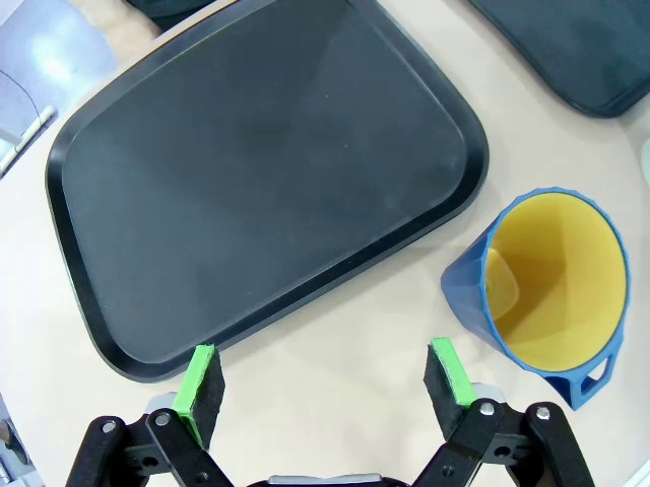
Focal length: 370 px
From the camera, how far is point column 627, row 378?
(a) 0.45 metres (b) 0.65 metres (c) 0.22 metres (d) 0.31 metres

c

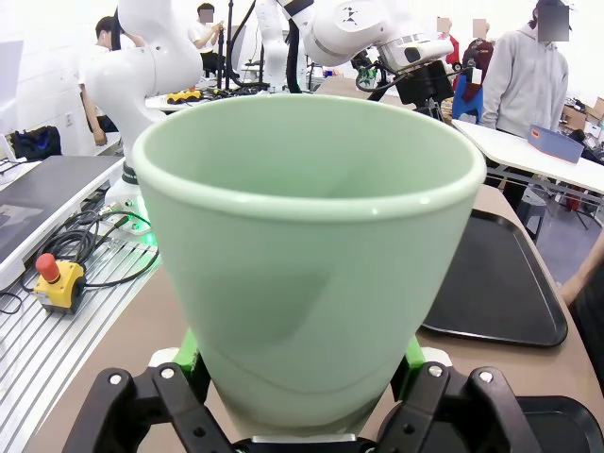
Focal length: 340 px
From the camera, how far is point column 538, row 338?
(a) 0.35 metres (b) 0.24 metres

a

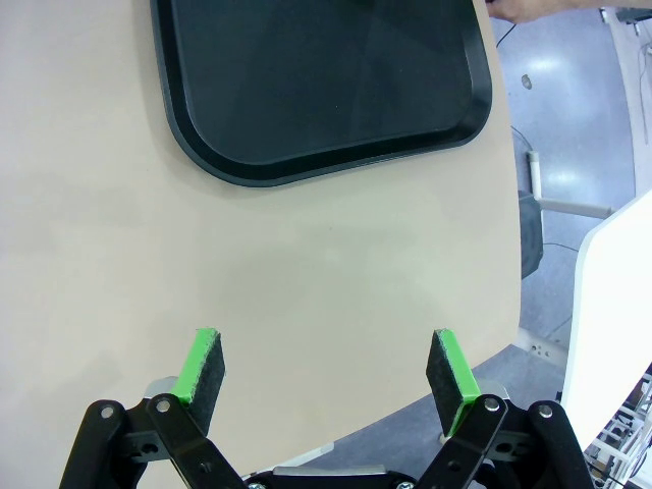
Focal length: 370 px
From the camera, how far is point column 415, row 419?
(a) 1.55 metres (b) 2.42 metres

a

